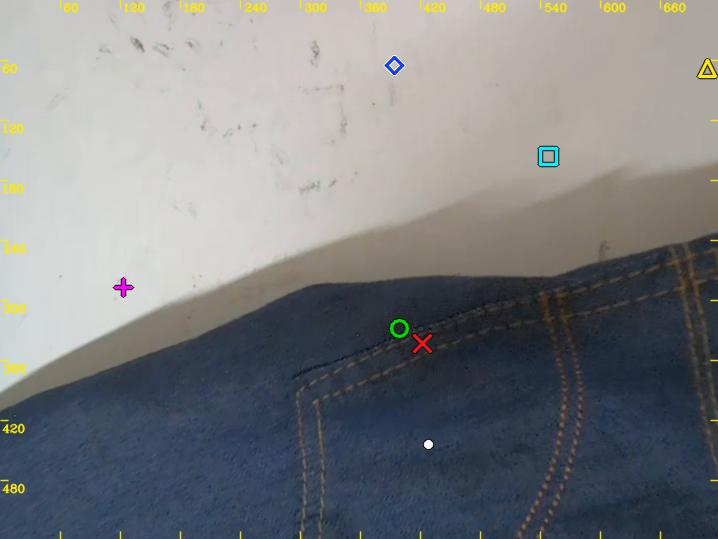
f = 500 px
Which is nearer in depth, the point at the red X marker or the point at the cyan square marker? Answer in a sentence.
Of the point at the red X marker and the point at the cyan square marker, the camera is closer to the point at the red X marker.
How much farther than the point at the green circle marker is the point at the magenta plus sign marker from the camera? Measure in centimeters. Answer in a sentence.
The point at the magenta plus sign marker sits deeper in the scene than the point at the green circle marker, by 8.2 centimetres.
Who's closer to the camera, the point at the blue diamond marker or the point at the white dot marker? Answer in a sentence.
Comparing how far the point at the blue diamond marker and the point at the white dot marker are from the camera, the nearer is the point at the white dot marker.
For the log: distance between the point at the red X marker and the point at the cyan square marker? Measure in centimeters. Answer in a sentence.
A string stretched from the point at the red X marker to the point at the cyan square marker would measure 8.5 centimetres.
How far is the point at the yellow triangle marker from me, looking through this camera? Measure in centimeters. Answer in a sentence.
The camera sees the point at the yellow triangle marker at a depth of 16.9 centimetres.
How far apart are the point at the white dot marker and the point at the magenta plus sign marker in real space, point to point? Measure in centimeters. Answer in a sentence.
Taking depth into account, the point at the white dot marker and the point at the magenta plus sign marker are 15.4 centimetres apart.
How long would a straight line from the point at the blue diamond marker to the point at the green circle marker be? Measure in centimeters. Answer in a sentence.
The 3D distance between the point at the blue diamond marker and the point at the green circle marker comes to 10.9 centimetres.
